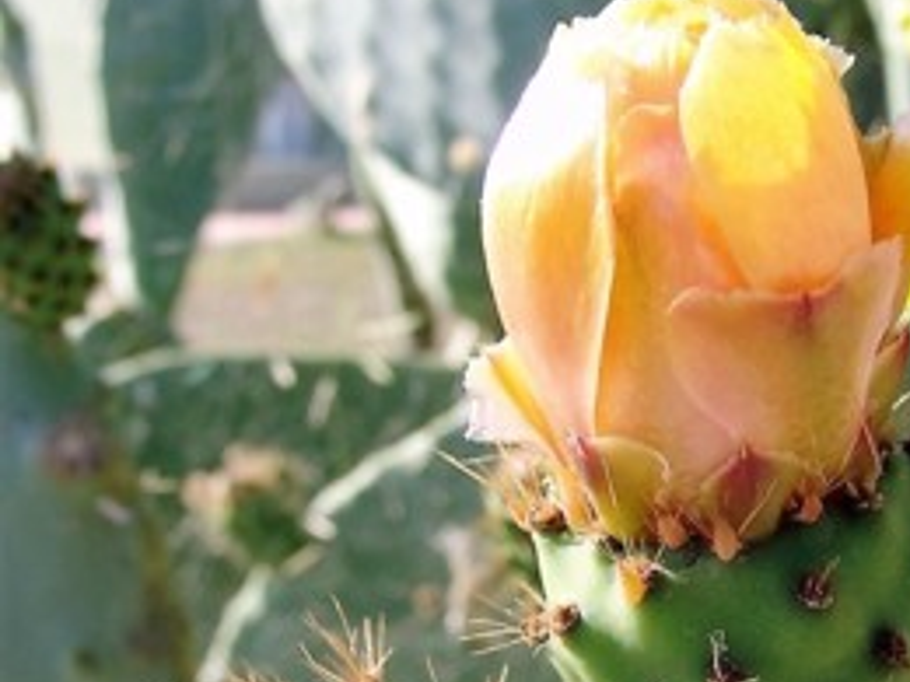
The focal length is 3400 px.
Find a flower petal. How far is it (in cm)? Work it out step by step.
Position in the image: (554, 232)
Opposite edges: (558, 33), (558, 424)
Size in pixels = 424 - 33 = 391 px
Actual size ≈ 3.8 cm
Depth = focal length · actual size / size in pixels = 3400 · 3.8 / 391 = 33.0 cm
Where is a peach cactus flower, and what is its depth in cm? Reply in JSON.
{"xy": [705, 264], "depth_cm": 33.4}
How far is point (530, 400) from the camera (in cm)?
35.4
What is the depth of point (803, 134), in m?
0.330
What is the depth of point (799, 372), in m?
0.341
